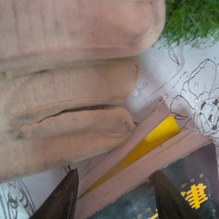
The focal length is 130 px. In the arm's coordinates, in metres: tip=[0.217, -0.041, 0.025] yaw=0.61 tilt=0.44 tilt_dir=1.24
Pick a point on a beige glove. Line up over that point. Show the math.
Beige glove: pixel (27, 80)
Going straight down, the gripper lands at: (114, 179)
Offset right in the image ≈ -0.045 m
Offset up in the image ≈ 0.066 m
Image right, in the arm's axes = (cos(yaw), sin(yaw)) = (cos(0.61), sin(0.61)) = (0.820, 0.573)
Image up, in the arm's axes = (-sin(yaw), cos(yaw)) = (-0.573, 0.820)
Move = offset right × image right + offset up × image up = -0.045 × (0.820, 0.573) + 0.066 × (-0.573, 0.820) = (-0.075, 0.028) m
Goal = tip + move = (0.217, -0.041) + (-0.075, 0.028) = (0.142, -0.013) m
Length of the move = √((-0.075)² + 0.028²) = 0.080 m
Already lined up (within 0.02 m)? 0.080 ≥ 0.02, so no
